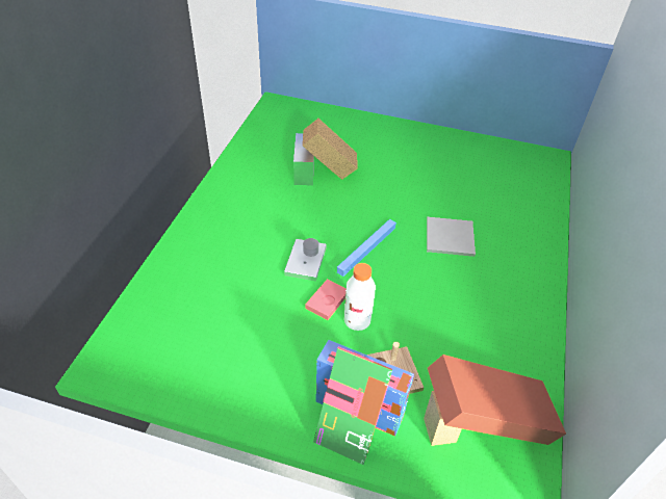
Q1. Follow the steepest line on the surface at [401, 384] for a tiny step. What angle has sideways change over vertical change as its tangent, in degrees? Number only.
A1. 90

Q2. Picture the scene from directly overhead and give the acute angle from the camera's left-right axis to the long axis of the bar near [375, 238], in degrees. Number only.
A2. 51

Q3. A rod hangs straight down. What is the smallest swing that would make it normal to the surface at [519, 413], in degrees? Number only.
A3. 31

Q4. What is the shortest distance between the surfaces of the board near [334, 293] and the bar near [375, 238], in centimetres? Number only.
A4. 3.2

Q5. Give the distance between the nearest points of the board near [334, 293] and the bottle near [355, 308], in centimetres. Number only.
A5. 2.0

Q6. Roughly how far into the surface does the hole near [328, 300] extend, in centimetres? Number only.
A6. 0.4

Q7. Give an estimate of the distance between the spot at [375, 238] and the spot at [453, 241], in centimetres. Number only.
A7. 16.3

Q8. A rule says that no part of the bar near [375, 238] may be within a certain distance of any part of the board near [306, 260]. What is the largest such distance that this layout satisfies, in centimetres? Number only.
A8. 3.5

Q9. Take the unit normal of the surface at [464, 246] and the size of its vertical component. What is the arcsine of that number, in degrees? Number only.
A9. 89

